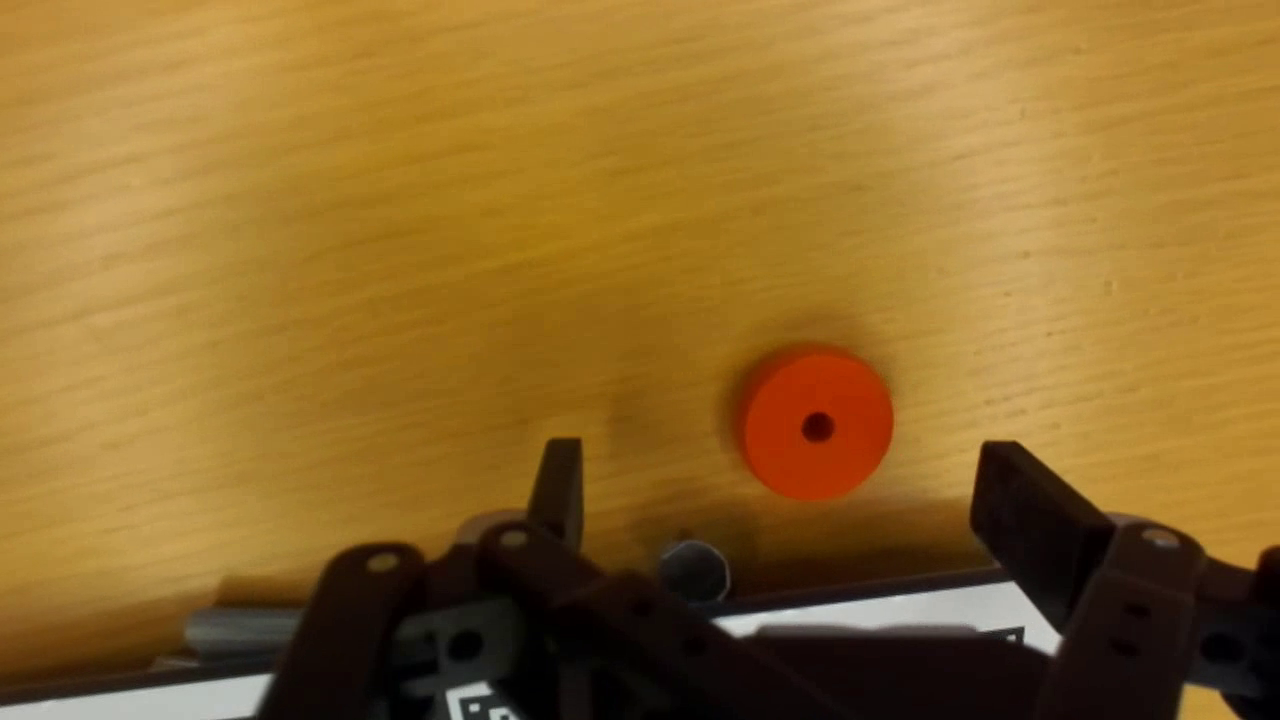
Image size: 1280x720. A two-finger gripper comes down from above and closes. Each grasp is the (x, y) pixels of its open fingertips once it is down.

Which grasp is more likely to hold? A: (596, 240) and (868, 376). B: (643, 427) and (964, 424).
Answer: B

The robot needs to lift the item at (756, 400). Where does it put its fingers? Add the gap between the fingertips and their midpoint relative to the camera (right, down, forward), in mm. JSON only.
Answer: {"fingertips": [[715, 495], [903, 335]], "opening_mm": 60, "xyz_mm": [40, 13, 179]}

